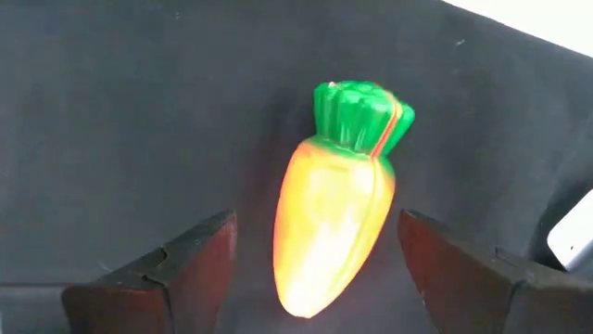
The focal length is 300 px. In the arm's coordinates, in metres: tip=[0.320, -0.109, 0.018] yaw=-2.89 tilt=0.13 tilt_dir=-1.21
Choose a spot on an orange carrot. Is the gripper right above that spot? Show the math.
Orange carrot: at (335, 204)
Spot straight below the gripper: (323, 220)
Error right in the image ≈ 0.003 m
Error up in the image ≈ 0.008 m
Image right, in the arm's axes = (cos(yaw), sin(yaw)) = (cos(-2.89), sin(-2.89)) = (-0.969, -0.249)
Image up, in the arm's axes = (-sin(yaw), cos(yaw)) = (0.249, -0.969)
Move = error right × image right + error up × image up = 0.003 × (-0.969, -0.249) + 0.008 × (0.249, -0.969) = (-0.001, -0.008) m
New position = tip + move = (0.320, -0.109) + (-0.001, -0.008) = (0.319, -0.117) m
Distance to move = √((-0.001)² + (-0.008)²) = 0.008 m
Lined up (within 0.02 m)? 0.008 < 0.02, so yes
